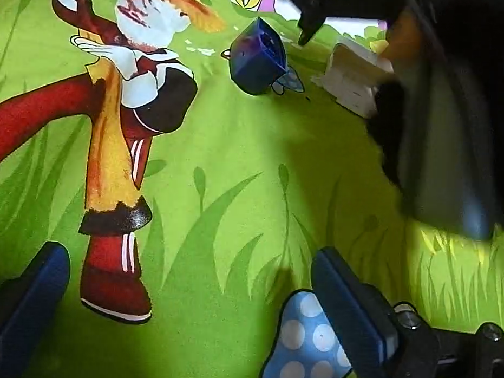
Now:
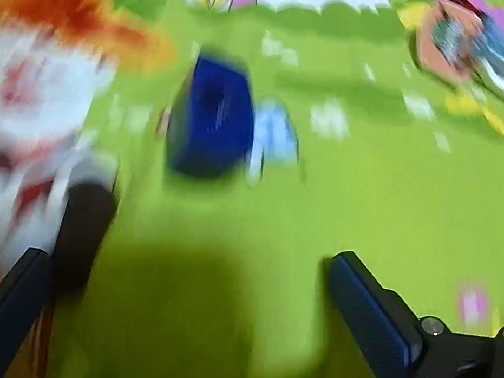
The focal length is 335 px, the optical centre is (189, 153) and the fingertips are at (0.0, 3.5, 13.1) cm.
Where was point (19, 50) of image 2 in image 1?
out of view
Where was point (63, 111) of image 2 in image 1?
[157, 35]
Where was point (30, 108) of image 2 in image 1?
[138, 23]
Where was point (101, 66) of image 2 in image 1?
[179, 18]
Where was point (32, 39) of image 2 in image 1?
out of view
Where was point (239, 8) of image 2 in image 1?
[263, 12]
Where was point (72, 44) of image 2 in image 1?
out of view
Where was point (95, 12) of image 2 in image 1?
out of view
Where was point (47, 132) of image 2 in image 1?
[147, 42]
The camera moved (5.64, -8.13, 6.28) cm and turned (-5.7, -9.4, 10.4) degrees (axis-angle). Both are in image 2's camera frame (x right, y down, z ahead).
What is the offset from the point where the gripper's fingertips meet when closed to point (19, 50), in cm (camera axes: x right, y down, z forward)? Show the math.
Same point in image 1: out of view, so can't triangulate
Depth by eye: about 14.0 cm
Right of the camera: about -8.2 cm
Down from the camera: about -5.0 cm
Offset = (right, down, depth) - fingertips = (-8.2, -5.0, 14.0) - (0.0, 3.5, 13.1) = (-8.2, -8.5, 0.9) cm
Would the fingertips close on that exact spot? no
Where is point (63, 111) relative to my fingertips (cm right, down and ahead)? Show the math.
Same point in image 1: (157, 35)
Lens distortion: small
Without the rotation = (157, 35) rotated by (5.7, 9.4, -10.4) degrees = (187, 0)
Shift in x = 187 - 63 = 124 px
Pixels from centre = 187 - 189 = -2 px
Depth = (focal length * move right - pixels from centre * move ahead) / shift = (335 * 5.64 - (-2) * 6.28) / 124 = (1889.4 - (-12.56)) / 124 = 1901.96 / 124 = 15.3 cm
Right of the camera: about -6.1 cm
Down from the camera: about -2.0 cm
Offset = (right, down, depth) - fingertips = (-6.1, -2.0, 15.3) - (0.0, 3.5, 13.1) = (-6.1, -5.5, 2.2) cm
Would the fingertips close on that exact spot? no
